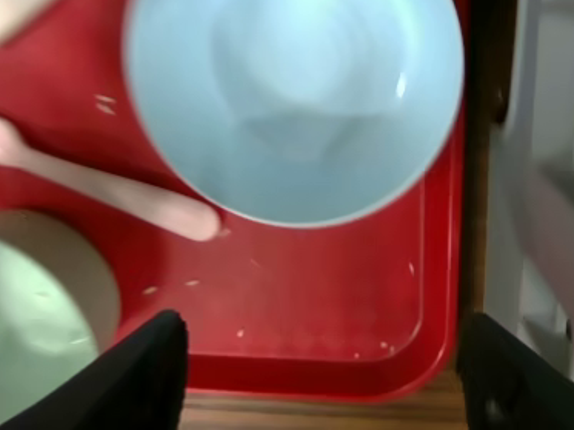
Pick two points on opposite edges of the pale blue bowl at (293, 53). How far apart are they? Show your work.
True size ≈ 11.9 cm
Opposite edges: (125, 56), (462, 56)
Size in pixels = 462 - 125 = 337 px
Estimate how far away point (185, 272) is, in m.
0.26
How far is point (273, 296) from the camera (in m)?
0.26
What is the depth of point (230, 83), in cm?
22.4
